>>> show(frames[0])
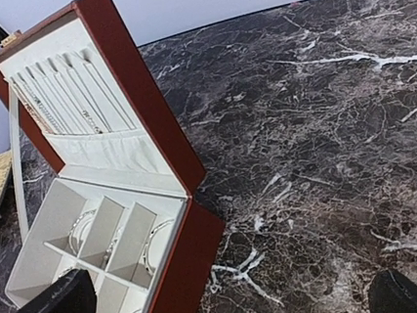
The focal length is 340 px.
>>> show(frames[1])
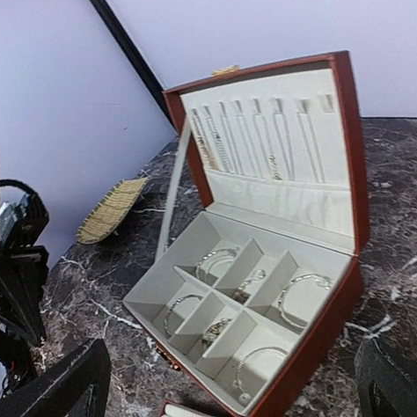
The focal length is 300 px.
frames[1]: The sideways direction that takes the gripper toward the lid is right.
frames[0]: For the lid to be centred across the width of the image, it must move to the right.
